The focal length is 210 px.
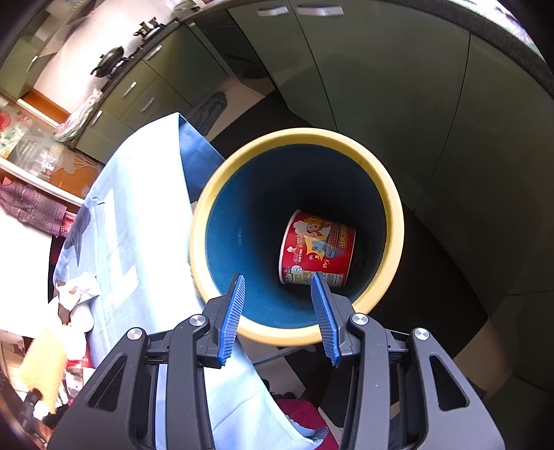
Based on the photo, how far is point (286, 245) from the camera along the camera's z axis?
0.321m

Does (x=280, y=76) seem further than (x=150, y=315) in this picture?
Yes

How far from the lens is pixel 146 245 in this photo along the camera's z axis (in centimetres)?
21.7

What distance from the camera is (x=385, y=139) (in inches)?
19.85

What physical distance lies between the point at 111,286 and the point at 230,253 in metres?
0.192

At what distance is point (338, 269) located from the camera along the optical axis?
0.981 feet

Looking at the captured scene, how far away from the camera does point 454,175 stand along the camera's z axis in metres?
0.329

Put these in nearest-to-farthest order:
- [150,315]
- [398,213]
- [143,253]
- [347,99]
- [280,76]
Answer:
[398,213] < [150,315] < [143,253] < [347,99] < [280,76]

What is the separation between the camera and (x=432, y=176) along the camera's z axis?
414mm

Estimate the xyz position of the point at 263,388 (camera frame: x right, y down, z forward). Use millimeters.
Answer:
(-13, 180, 190)

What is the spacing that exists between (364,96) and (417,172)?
247 mm

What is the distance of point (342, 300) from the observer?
0.090 m

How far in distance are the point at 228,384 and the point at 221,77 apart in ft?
6.366

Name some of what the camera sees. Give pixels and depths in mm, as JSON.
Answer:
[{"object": "bin", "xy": [395, 222], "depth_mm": 163}, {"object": "noodle cup", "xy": [317, 253], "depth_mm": 312}]

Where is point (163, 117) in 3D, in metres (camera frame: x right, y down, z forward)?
(-0.226, -0.226, 0.350)

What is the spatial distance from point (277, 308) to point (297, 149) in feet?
0.661

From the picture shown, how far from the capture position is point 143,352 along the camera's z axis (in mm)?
56

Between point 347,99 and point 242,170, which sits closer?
point 242,170
